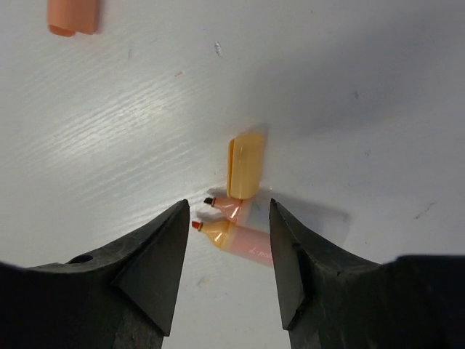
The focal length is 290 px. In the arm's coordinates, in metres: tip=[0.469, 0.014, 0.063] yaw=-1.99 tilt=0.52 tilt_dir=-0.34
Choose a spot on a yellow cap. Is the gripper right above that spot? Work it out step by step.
Yellow cap: pixel (245, 152)
Where the gripper would land: (233, 182)
Gap right in the picture ~ 0.008 m
Gap up in the picture ~ 0.020 m
Picture right, in the arm's axes = (cos(yaw), sin(yaw)) = (cos(-1.99), sin(-1.99)) = (-0.407, -0.913)
Picture up, in the arm's axes = (-sin(yaw), cos(yaw)) = (0.913, -0.407)
Move = gap right * picture right + gap up * picture up = 0.008 * (-0.407, -0.913) + 0.020 * (0.913, -0.407) = (0.015, -0.015) m
Goal = tip + move = (0.469, 0.014) + (0.015, -0.015) = (0.484, -0.001) m
Distance to move = sqrt(0.015**2 + (-0.015)**2) = 0.021 m
Lined up (within 0.02 m)? 0.021 >= 0.02, so no
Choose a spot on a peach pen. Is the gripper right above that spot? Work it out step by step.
Peach pen: pixel (245, 243)
Where the gripper would land: (233, 182)
Gap right in the picture ~ 0.008 m
Gap up in the picture ~ -0.050 m
Picture right, in the arm's axes = (cos(yaw), sin(yaw)) = (cos(-1.99), sin(-1.99)) = (-0.407, -0.913)
Picture up, in the arm's axes = (-sin(yaw), cos(yaw)) = (0.913, -0.407)
Move = gap right * picture right + gap up * picture up = 0.008 * (-0.407, -0.913) + (-0.050) * (0.913, -0.407) = (-0.049, 0.013) m
Goal = tip + move = (0.469, 0.014) + (-0.049, 0.013) = (0.420, 0.027) m
Distance to move = sqrt((-0.049)**2 + 0.013**2) = 0.051 m
Lined up (within 0.02 m)? 0.051 >= 0.02, so no
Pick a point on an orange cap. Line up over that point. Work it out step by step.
Orange cap: pixel (70, 17)
Where the gripper would land: (233, 182)
Gap right in the picture ~ -0.087 m
Gap up in the picture ~ 0.094 m
Picture right, in the arm's axes = (cos(yaw), sin(yaw)) = (cos(-1.99), sin(-1.99)) = (-0.407, -0.913)
Picture up, in the arm's axes = (-sin(yaw), cos(yaw)) = (0.913, -0.407)
Move = gap right * picture right + gap up * picture up = -0.087 * (-0.407, -0.913) + 0.094 * (0.913, -0.407) = (0.121, 0.041) m
Goal = tip + move = (0.469, 0.014) + (0.121, 0.041) = (0.590, 0.055) m
Distance to move = sqrt(0.121**2 + 0.041**2) = 0.128 m
Lined up before the move (within 0.02 m)? 0.128 >= 0.02, so no
